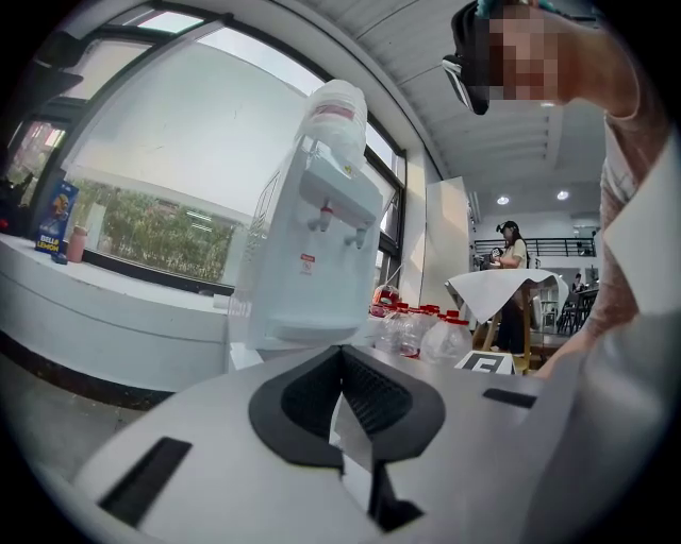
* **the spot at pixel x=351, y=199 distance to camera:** 14.3 inches
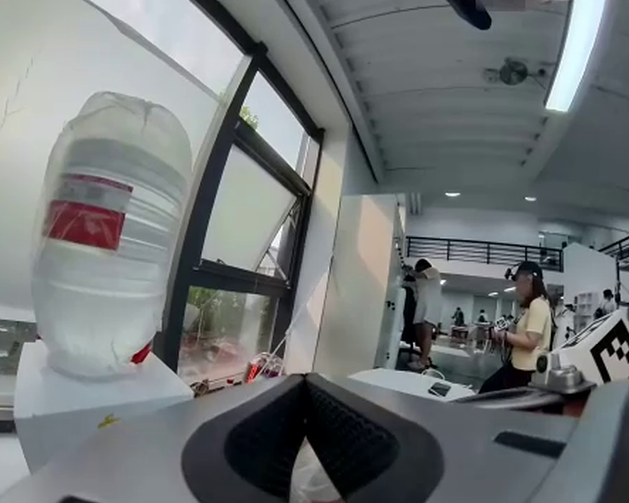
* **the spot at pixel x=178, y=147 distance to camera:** 12.7 inches
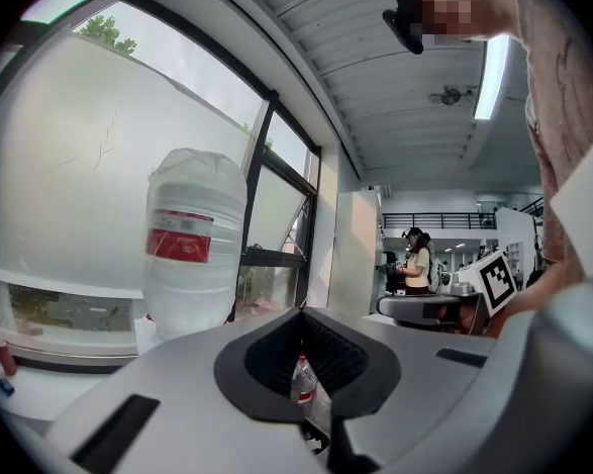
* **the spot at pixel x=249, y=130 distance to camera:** 40.3 inches
